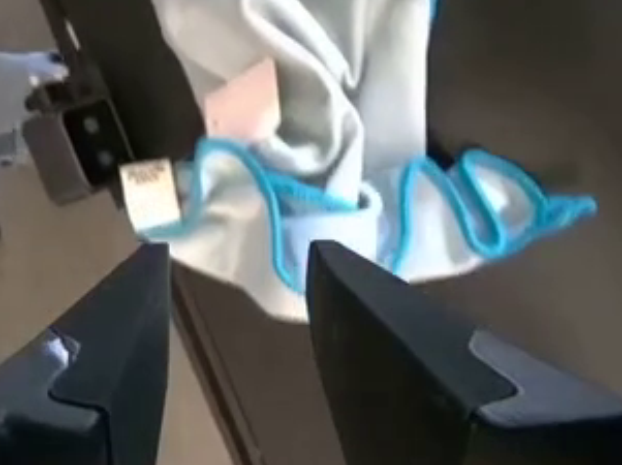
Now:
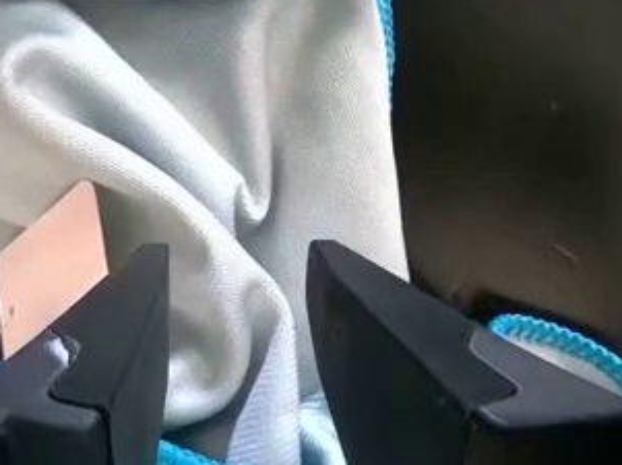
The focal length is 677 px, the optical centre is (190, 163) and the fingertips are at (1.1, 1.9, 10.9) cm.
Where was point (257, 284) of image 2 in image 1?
[349, 115]
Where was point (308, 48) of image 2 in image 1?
[390, 3]
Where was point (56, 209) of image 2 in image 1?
[250, 72]
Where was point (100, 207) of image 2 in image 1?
[276, 72]
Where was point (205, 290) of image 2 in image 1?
[324, 115]
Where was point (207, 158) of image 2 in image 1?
[334, 53]
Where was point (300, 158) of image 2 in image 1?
[377, 58]
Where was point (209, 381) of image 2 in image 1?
[319, 158]
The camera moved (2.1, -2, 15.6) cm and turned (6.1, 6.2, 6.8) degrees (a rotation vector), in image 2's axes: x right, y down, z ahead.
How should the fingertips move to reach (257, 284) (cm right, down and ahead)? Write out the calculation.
Match in image 1: (349, 115)
Lens distortion: small
Corrected for the turn = (349, 115) rotated by (-6.1, -6.2, -6.8) degrees = (271, 173)
Parallax in y = 173 - 284 = -111 px
Pixels from centre = 173 - 163 = 10 px
Depth = (focal length · move down - pixels from centre · move ahead) / parallax = (677 · (-2) - 10 · 15.6) / (-111) = (-1354 - 156) / (-111) = -1510 / (-111) = 13.6 cm
Right of the camera = (x - centre x) · depth / focal length = (257 - 190) · 13.6 / 677 = 1.3 cm
Down from the camera = (y - centre y) · depth / focal length = (284 - 163) · 13.6 / 677 = 2.4 cm
From the fingertips = (right, down, depth) - fingertips = (1.3, 2.4, 13.6) - (1.1, 1.9, 10.9) = (0.2, 0.5, 2.7) cm
Is that point where the fingertips would close? no
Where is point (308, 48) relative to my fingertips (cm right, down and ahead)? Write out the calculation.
Match in image 1: (390, 3)
Lens distortion: small, but the shift is too small to rely on once the turn is undone
Estimated depth ≈ 14.5 cm
Right of the camera = (x - centre x) · depth / focal length = (308 - 190) · 14.5 / 677 = 2.5 cm
Down from the camera = (y - centre y) · depth / focal length = (48 - 163) · 14.5 / 677 = -2.5 cm
From the fingertips = (right, down, depth) - fingertips = (2.5, -2.5, 14.5) - (1.1, 1.9, 10.9) = (1.4, -4.4, 3.6) cm
Is that point where the fingertips would close? no
